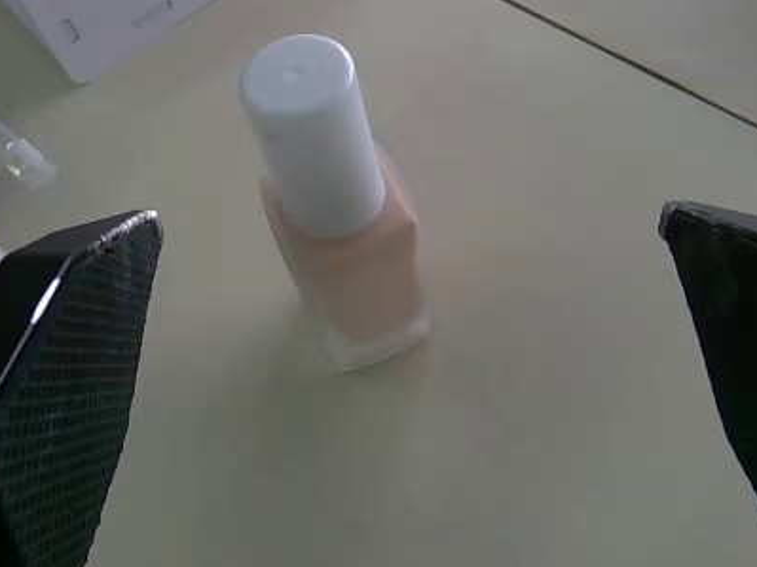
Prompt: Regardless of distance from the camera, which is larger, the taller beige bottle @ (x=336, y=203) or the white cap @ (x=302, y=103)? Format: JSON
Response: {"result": "taller beige bottle"}

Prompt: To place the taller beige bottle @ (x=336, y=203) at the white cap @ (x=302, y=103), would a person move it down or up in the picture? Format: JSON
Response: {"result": "up"}

